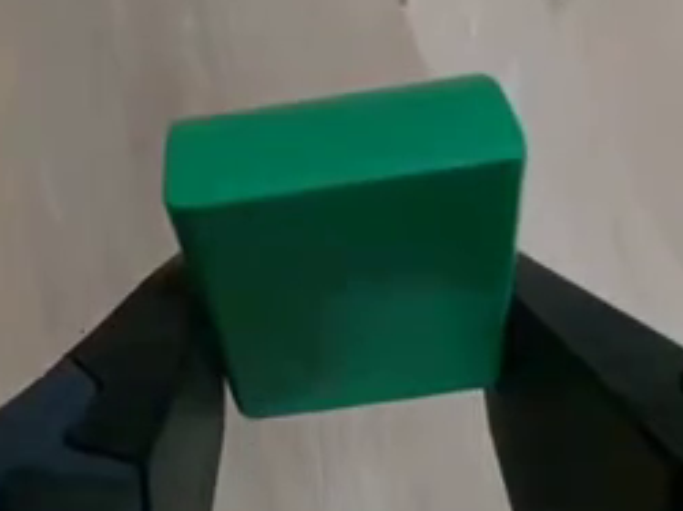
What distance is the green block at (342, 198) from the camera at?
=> about 7.6 cm
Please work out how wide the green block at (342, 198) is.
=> about 3.0 cm
